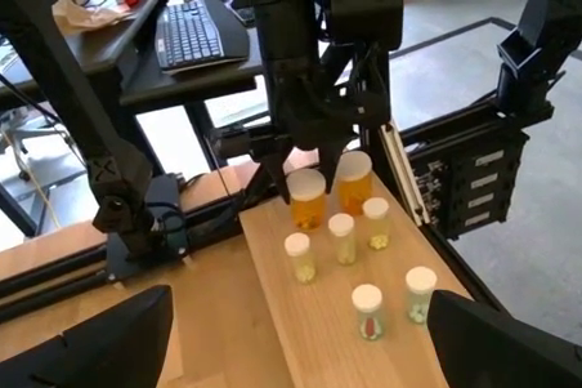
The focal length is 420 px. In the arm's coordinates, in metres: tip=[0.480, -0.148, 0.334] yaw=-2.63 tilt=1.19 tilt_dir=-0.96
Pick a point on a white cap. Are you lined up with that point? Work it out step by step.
White cap: at (304, 181)
Where the gripper would land if lowered straight down: below the image
Gap right in the image ~ -0.009 m
Gap up in the image ~ 0.326 m
Image right, in the arm's axes = (cos(yaw), sin(yaw)) = (cos(-2.63), sin(-2.63)) = (-0.872, -0.490)
Image up, in the arm's axes = (-sin(yaw), cos(yaw)) = (0.490, -0.872)
Move = gap right * image right + gap up * image up = -0.009 * (-0.872, -0.490) + 0.326 * (0.490, -0.872) = (0.168, -0.280) m
New position = tip + move = (0.480, -0.148) + (0.168, -0.280) = (0.648, -0.428) m
Length of the move = sqrt(0.168**2 + (-0.280)**2) = 0.327 m
Lined up (within 0.02 m)? 0.327 >= 0.02, so no
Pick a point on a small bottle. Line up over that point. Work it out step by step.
Small bottle: at (341, 223)
Where the gripper would land if lowered straight down: below the image
Gap right in the image ~ 0.023 m
Gap up in the image ~ 0.269 m
Image right, in the arm's axes = (cos(yaw), sin(yaw)) = (cos(-2.63), sin(-2.63)) = (-0.872, -0.490)
Image up, in the arm's axes = (-sin(yaw), cos(yaw)) = (0.490, -0.872)
Move = gap right * image right + gap up * image up = 0.023 * (-0.872, -0.490) + 0.269 * (0.490, -0.872) = (0.112, -0.246) m
New position = tip + move = (0.480, -0.148) + (0.112, -0.246) = (0.592, -0.394) m
Length of the move = sqrt(0.112**2 + (-0.246)**2) = 0.270 m
Lined up before moving (within 0.02 m)? 0.270 >= 0.02, so no
